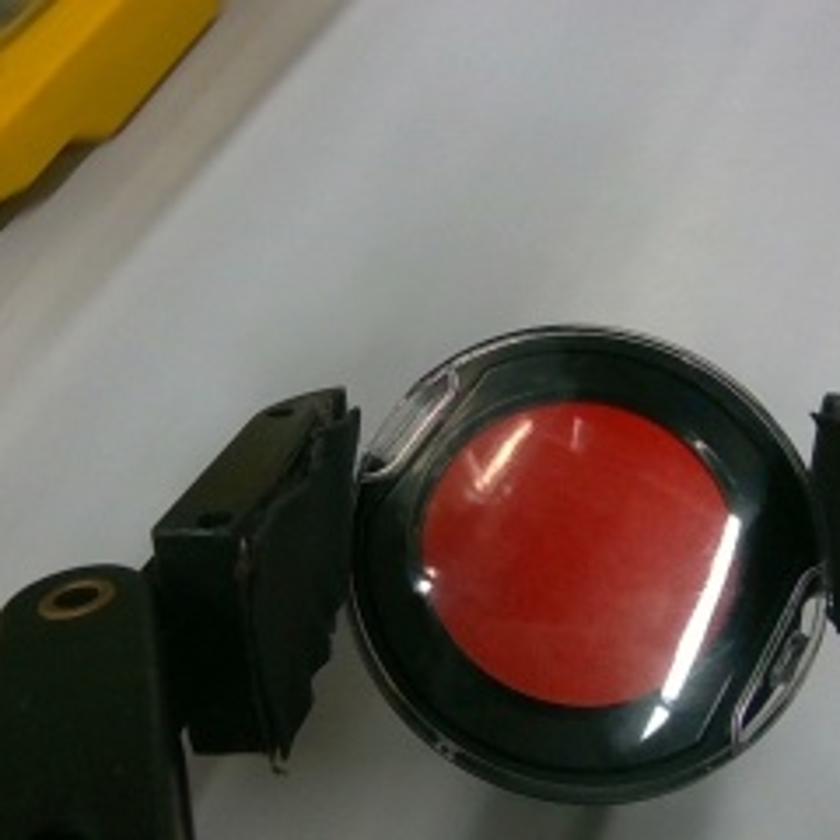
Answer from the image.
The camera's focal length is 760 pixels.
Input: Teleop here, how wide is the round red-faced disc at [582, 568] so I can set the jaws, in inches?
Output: 1.3 in
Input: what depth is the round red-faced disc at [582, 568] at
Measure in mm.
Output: 84 mm
